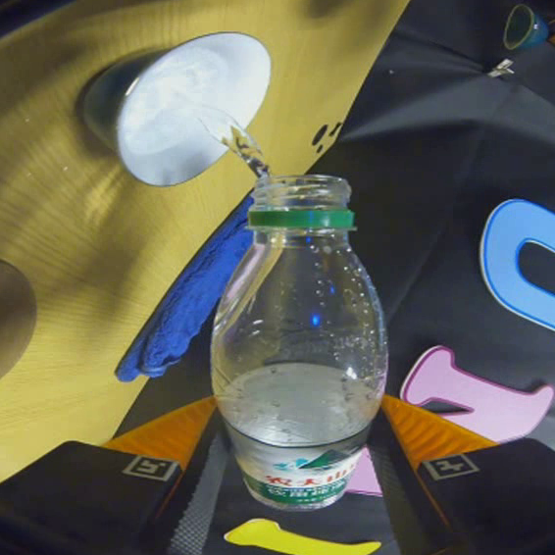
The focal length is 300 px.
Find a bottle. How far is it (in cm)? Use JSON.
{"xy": [298, 348], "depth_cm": 9.2}
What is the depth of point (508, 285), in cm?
43.6
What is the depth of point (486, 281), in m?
0.443
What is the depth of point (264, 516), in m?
0.346
